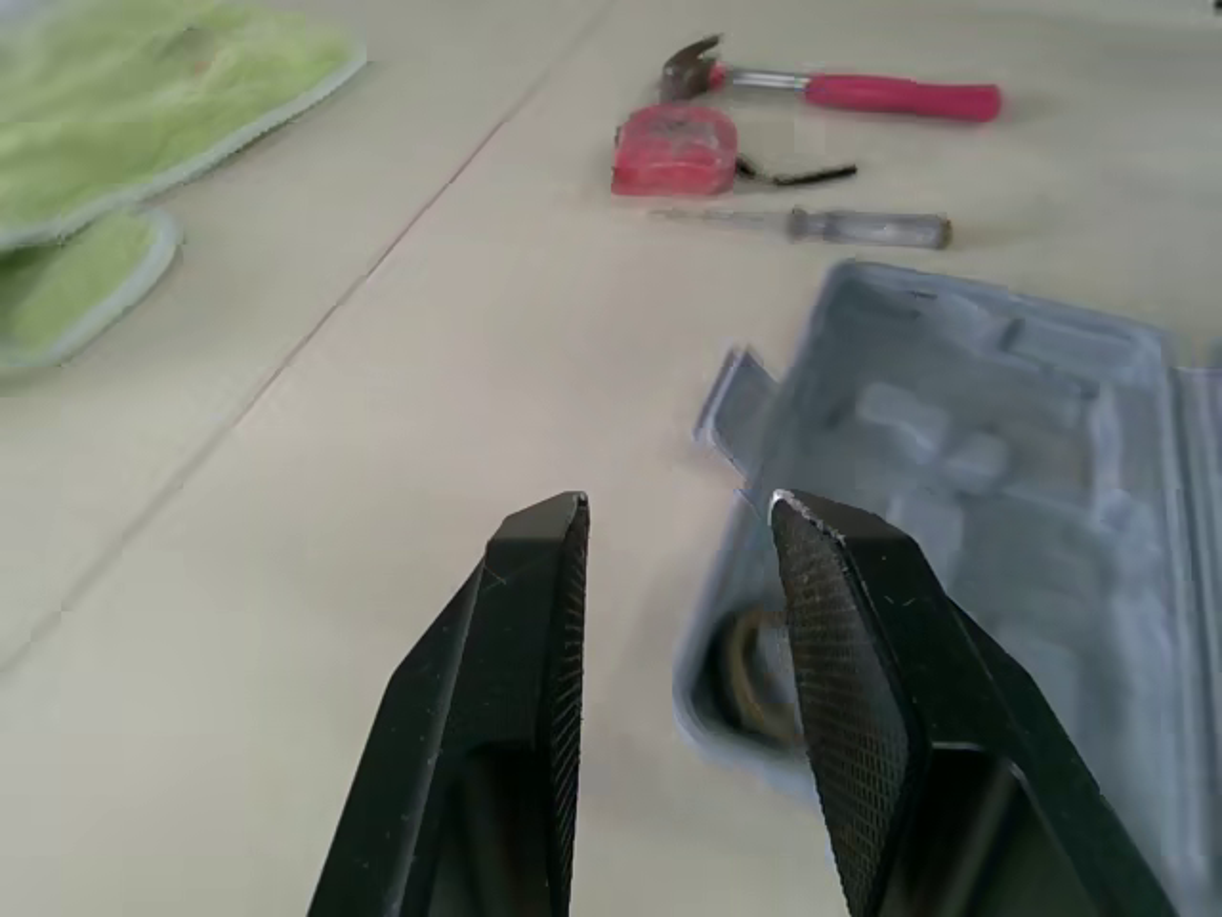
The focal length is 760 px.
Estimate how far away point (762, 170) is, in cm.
36.5
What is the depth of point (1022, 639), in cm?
20.0
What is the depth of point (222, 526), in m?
0.236
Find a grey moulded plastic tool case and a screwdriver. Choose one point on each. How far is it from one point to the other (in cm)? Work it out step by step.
Grey moulded plastic tool case: at (1028, 434), depth ≈ 24.9 cm
Screwdriver: at (919, 230), depth ≈ 32.0 cm
Gap across the image ≈ 9.0 cm
Depth gap = 32.0 - 24.9 = 7.1 cm
Total distance = √(gap across the image² + depth gap²) = √(9.0² + 7.1²) = 11.5 cm
